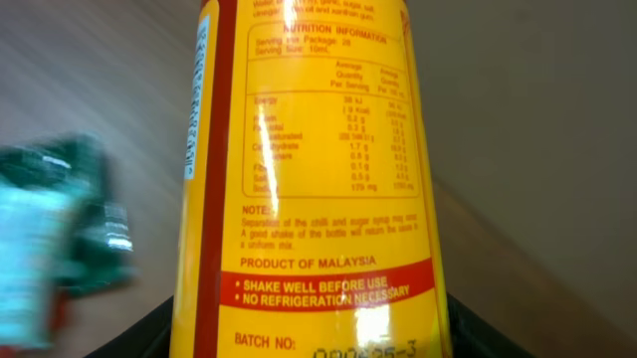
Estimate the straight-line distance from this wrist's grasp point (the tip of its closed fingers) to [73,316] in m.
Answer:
0.259

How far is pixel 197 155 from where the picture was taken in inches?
2.74

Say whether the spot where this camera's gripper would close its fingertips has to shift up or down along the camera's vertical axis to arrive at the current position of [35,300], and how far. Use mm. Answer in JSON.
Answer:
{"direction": "down", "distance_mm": 51}

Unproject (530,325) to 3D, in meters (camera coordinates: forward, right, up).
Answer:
(0.372, 0.250, -0.172)

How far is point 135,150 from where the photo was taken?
328 millimetres

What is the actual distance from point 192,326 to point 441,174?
0.409 m

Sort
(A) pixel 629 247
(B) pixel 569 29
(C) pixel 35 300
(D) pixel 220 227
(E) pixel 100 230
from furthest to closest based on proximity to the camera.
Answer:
(A) pixel 629 247
(E) pixel 100 230
(B) pixel 569 29
(C) pixel 35 300
(D) pixel 220 227

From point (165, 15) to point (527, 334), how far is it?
0.595 metres

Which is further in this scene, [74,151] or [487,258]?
[487,258]

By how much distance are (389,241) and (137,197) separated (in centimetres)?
30.7

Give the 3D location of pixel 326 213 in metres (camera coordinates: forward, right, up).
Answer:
(0.061, 0.002, -0.007)

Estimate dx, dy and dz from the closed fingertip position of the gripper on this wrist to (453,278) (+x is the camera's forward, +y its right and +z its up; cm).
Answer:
(27.7, 16.0, -8.2)

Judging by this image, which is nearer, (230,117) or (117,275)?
(230,117)

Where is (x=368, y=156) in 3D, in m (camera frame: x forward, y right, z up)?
(0.066, 0.011, 0.004)

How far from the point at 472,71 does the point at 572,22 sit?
83mm

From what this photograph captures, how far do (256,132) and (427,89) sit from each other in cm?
33.4

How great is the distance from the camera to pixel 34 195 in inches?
10.04

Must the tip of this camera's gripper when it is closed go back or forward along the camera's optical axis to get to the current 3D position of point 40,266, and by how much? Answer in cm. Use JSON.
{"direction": "forward", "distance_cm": 14.2}

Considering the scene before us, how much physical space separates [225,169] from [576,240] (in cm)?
44.0

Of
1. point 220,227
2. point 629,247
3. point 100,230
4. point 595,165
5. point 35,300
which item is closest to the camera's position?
point 220,227

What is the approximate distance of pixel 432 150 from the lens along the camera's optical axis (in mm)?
408

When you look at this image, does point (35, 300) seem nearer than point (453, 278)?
Yes

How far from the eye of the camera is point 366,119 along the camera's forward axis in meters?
0.068

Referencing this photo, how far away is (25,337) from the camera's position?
21.2 centimetres

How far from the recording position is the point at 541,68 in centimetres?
27.6

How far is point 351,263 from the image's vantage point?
0.197 feet

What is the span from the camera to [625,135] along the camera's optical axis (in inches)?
10.68
